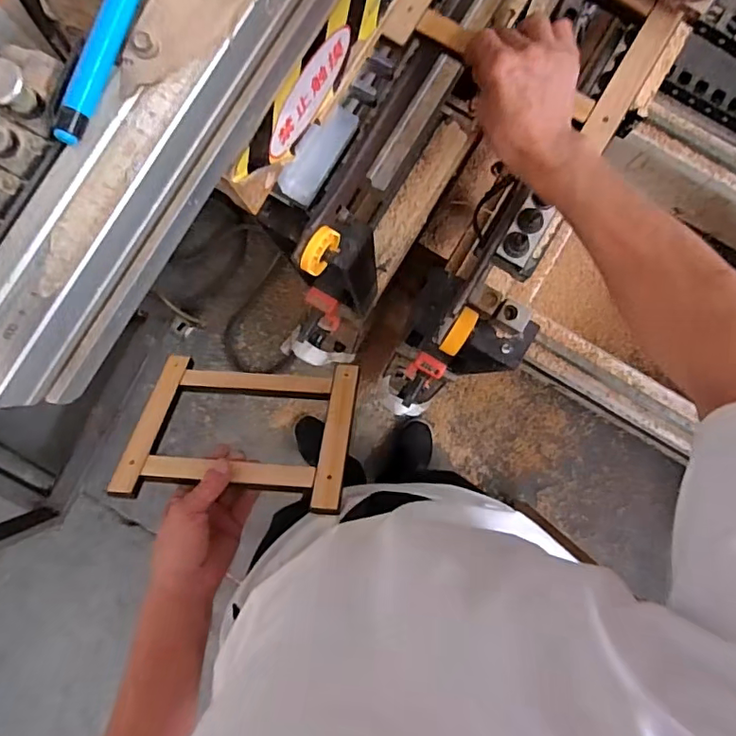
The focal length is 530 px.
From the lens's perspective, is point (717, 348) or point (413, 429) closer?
point (717, 348)

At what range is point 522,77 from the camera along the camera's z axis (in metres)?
0.405

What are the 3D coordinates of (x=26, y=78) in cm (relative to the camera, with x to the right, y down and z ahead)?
(-15.8, -13.4, 23.9)

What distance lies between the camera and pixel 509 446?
150.7 centimetres

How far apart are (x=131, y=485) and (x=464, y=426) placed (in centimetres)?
108.1

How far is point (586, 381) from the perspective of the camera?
1.214 metres

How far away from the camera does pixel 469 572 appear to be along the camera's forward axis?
0.312 m

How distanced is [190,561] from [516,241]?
1.561ft

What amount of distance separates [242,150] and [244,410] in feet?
3.979

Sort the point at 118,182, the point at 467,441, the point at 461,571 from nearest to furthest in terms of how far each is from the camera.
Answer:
the point at 118,182
the point at 461,571
the point at 467,441

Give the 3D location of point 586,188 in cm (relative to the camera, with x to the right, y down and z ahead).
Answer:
(16.8, -13.8, 39.4)

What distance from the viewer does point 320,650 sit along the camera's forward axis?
0.928ft

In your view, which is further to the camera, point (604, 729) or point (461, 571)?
point (461, 571)

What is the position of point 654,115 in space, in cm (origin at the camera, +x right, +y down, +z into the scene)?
(69.4, -61.3, 122.9)

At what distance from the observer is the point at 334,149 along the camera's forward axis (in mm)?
499

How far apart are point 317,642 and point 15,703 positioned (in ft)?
6.274

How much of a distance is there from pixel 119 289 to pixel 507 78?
331 millimetres

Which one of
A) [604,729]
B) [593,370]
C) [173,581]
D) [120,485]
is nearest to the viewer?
[604,729]

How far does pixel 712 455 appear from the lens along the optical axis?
0.979 ft

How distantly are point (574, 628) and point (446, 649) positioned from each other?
57 millimetres

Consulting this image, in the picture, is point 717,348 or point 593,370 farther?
point 593,370

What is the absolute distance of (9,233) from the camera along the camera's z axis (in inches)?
9.49

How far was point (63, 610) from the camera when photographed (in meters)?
1.625
